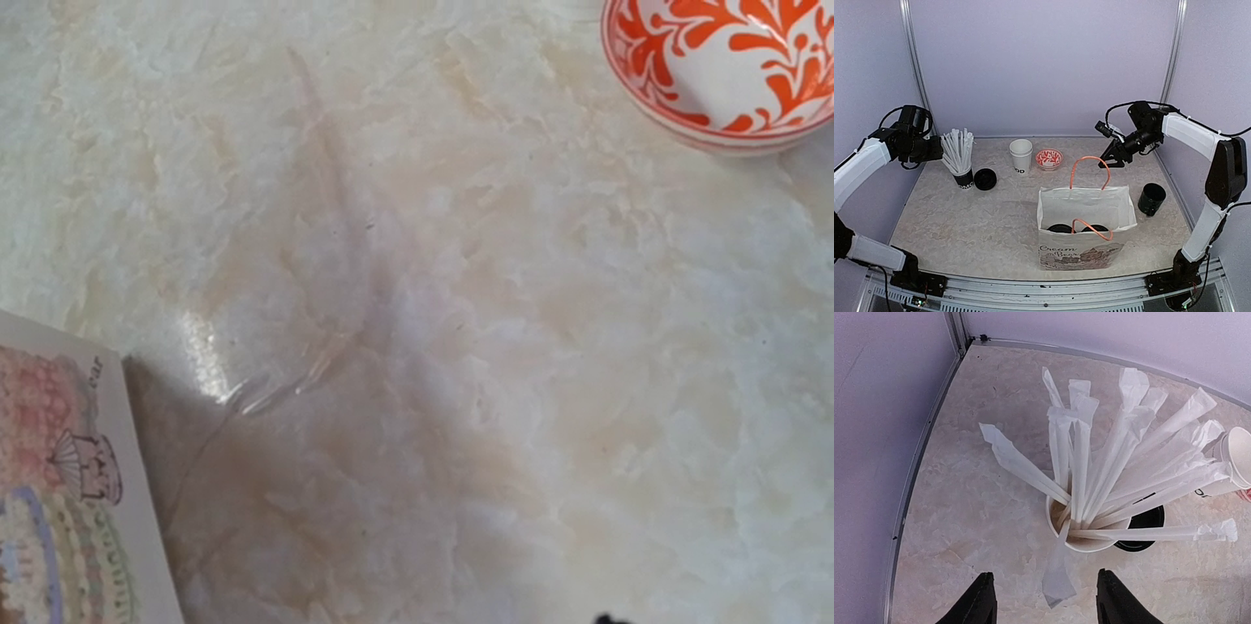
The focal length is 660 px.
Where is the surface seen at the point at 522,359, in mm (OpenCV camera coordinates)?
(50, 21, 292)

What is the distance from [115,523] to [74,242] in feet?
0.643

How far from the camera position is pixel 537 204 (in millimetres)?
314

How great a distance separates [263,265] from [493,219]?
4.89 inches

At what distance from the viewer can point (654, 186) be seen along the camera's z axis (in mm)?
300

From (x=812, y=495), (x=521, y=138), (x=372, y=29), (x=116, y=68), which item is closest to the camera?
(x=812, y=495)

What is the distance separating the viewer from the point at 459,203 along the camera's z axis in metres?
0.326

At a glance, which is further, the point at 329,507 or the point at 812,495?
the point at 329,507

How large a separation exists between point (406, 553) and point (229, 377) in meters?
0.127

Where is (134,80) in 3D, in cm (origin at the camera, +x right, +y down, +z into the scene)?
(-19.4, -16.4, 43.1)

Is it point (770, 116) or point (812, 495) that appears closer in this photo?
point (812, 495)

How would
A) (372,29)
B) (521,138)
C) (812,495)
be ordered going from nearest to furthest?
(812,495) < (521,138) < (372,29)

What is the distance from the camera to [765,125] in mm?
276

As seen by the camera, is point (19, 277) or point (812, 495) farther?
point (19, 277)

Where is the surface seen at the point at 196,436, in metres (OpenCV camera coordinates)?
(-0.109, 0.063, 0.326)

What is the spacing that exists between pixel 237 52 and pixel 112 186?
0.387 feet

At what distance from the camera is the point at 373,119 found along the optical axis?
35.8 centimetres

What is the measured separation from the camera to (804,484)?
241mm

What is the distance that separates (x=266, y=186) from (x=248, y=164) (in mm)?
22

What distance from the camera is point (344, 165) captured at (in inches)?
13.90

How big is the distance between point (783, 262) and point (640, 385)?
0.282 feet

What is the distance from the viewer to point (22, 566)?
0.733ft

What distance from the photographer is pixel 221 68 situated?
408mm
